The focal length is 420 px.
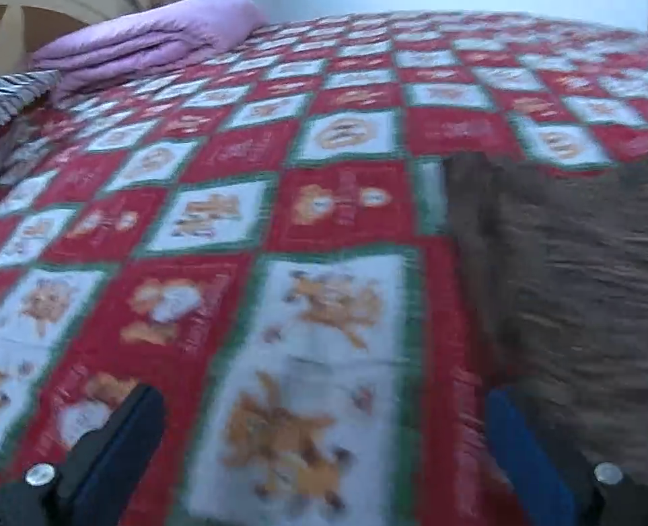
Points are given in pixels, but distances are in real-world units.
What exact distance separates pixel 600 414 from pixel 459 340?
0.071 metres

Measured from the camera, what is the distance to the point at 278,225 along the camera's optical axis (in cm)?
26.1

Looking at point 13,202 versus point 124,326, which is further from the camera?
point 13,202

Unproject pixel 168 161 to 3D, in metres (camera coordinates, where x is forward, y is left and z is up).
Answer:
(0.367, 0.149, 0.098)

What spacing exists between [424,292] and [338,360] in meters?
0.056

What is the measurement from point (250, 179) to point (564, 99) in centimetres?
36.5

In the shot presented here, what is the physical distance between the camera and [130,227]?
0.956 ft

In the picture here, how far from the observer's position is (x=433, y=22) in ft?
2.648

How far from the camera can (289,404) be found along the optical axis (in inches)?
6.28

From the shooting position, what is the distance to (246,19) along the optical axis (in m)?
0.922

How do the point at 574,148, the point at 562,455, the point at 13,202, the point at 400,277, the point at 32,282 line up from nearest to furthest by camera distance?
the point at 562,455 < the point at 400,277 < the point at 32,282 < the point at 574,148 < the point at 13,202

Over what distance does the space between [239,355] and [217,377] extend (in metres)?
0.015

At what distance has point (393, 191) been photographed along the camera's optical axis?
268 mm

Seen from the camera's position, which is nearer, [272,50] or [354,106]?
[354,106]

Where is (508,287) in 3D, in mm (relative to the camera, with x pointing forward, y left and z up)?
(182, -88, -11)

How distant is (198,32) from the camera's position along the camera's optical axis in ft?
2.364

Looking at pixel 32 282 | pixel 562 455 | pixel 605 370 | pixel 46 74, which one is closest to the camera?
pixel 562 455

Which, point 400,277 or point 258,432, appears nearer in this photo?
point 258,432

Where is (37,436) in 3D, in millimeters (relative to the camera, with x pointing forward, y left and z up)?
(154, 142, -85)

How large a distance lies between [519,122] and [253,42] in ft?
2.387

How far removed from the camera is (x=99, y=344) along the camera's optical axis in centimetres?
19.9

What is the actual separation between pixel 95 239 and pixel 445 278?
255mm

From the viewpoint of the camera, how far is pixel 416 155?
30.0cm
